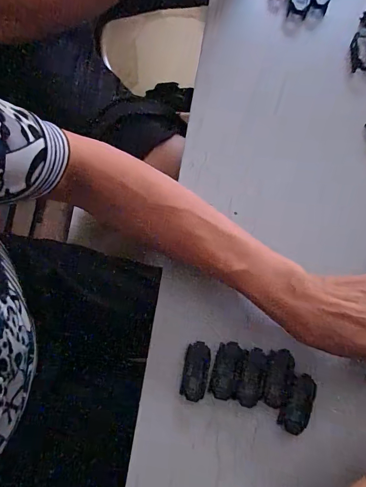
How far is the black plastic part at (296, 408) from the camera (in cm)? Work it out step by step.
Edges: (312, 377), (286, 432)
Real size ≈ 5.3 cm
Size in the image = √((312 - 286)² + (432 - 377)²) = 61 px
Focal length ≈ 360 px
Distance from the camera = focal length · real size / size in the image = 360 · 5.3 / 61 = 31.3 cm
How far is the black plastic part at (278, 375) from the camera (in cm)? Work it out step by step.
Edges: (283, 349), (275, 409)
Real size ≈ 5.4 cm
Size in the image = √((283 - 275)² + (409 - 349)²) = 61 px
Distance from the camera = focal length · real size / size in the image = 360 · 5.4 / 61 = 31.9 cm
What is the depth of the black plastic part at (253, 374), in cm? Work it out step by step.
Edges: (257, 348), (245, 407)
Real size ≈ 5.5 cm
Size in the image = √((257 - 245)² + (407 - 348)²) = 60 px
Distance from the camera = focal length · real size / size in the image = 360 · 5.5 / 60 = 33.0 cm
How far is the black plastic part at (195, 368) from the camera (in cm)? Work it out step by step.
Edges: (200, 341), (191, 402)
Real size ≈ 5.6 cm
Size in the image = √((200 - 191)² + (402 - 341)²) = 62 px
Distance from the camera = focal length · real size / size in the image = 360 · 5.6 / 62 = 32.5 cm
